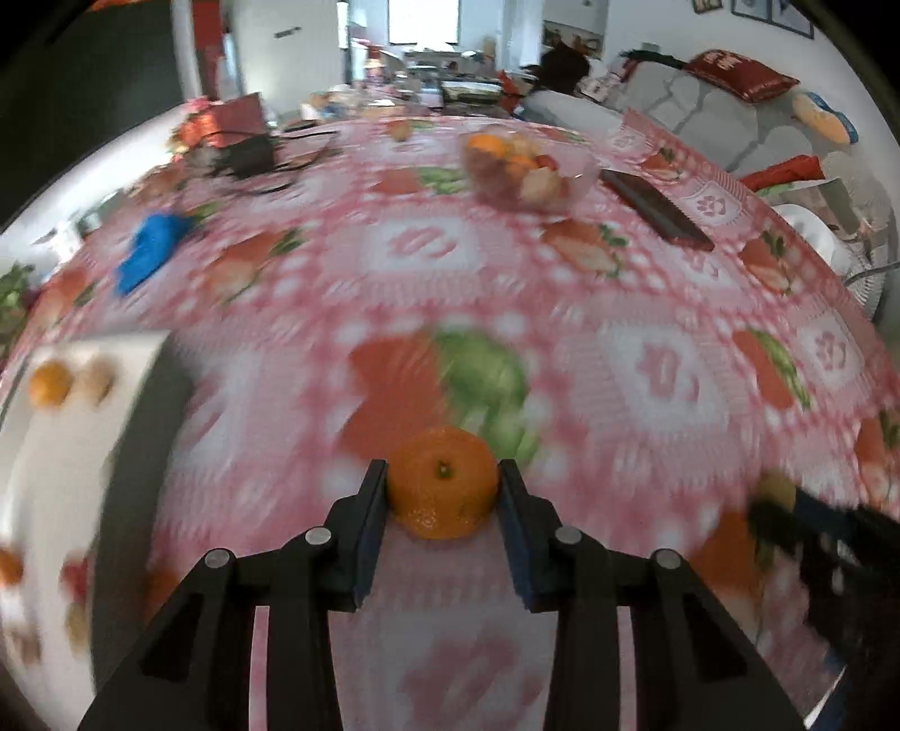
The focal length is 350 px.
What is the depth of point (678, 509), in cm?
11.7
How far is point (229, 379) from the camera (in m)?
0.15
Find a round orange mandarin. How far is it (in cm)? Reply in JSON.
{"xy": [443, 488], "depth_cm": 9.8}
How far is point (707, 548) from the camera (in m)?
0.10
